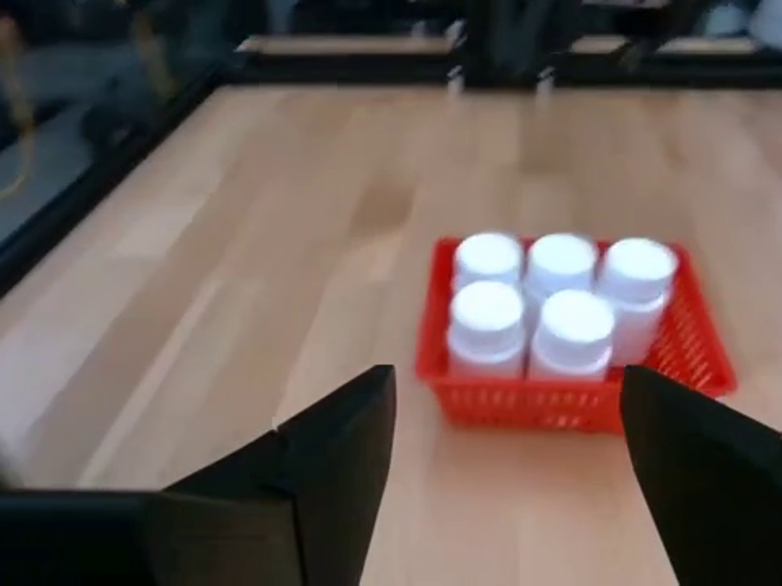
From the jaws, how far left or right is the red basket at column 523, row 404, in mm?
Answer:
27 mm to the right
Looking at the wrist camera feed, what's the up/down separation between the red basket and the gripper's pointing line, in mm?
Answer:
81 mm down
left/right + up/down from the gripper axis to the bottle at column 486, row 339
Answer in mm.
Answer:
8 mm to the right and 47 mm down
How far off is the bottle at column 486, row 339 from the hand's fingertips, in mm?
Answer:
137 mm
